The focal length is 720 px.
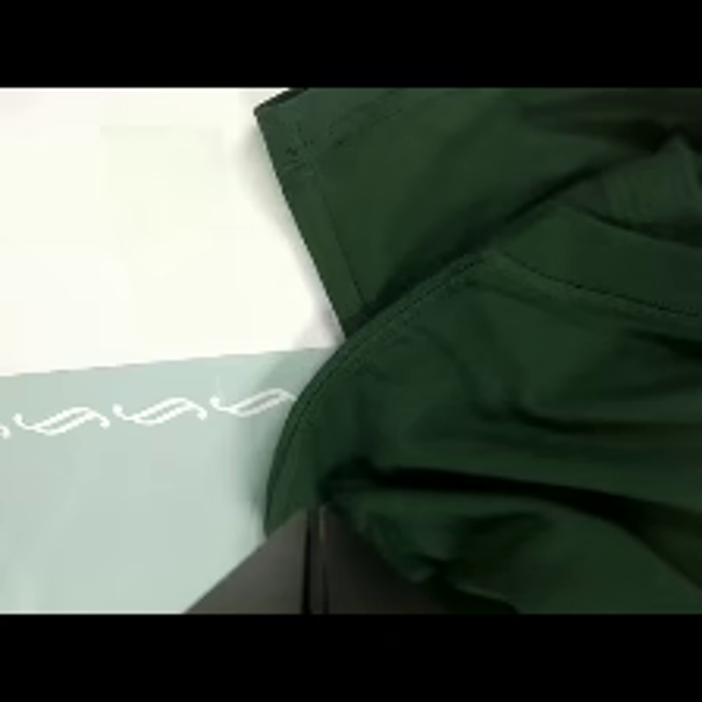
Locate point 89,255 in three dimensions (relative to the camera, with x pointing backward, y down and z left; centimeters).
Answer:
(-25.8, -4.8, 7.7)

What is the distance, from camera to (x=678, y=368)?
28.4 centimetres

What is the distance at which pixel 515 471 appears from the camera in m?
0.285

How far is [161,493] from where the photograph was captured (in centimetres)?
28.9

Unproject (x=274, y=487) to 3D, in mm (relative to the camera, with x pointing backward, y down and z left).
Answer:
(-282, 38, 12)

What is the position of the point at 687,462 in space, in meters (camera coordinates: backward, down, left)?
(-0.292, 0.029, -0.155)

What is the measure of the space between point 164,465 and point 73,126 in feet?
0.421

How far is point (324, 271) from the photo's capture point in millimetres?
266

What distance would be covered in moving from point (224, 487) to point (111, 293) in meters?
0.089

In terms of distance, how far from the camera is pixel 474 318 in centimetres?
27.3

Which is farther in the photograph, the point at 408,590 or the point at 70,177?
the point at 70,177

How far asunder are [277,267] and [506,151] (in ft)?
0.302

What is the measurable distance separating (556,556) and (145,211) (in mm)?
212

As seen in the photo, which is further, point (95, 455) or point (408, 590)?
point (95, 455)

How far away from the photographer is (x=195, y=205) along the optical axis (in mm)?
257

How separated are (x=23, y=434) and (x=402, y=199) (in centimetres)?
16.8

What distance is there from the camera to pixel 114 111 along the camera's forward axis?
0.803 feet

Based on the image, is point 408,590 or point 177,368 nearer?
point 408,590

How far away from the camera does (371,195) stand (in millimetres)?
258

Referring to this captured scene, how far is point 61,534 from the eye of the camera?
290 millimetres
